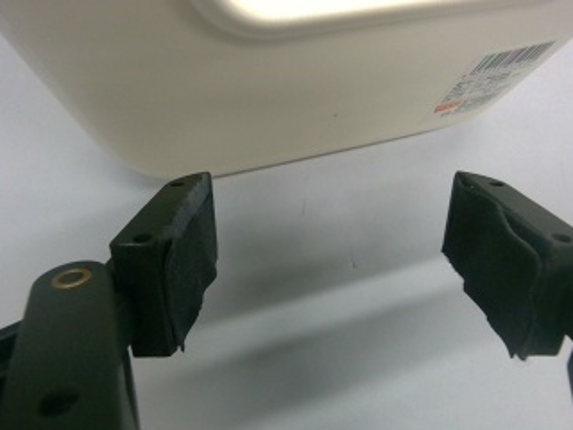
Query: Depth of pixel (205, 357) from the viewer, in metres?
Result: ~0.133 metres
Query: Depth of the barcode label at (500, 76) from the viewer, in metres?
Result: ~0.119 metres
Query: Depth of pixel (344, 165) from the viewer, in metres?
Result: ~0.159 metres
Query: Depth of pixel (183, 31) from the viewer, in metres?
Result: ~0.069 metres
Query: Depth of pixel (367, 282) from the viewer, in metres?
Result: ~0.146 metres
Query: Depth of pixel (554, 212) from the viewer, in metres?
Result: ~0.163 metres
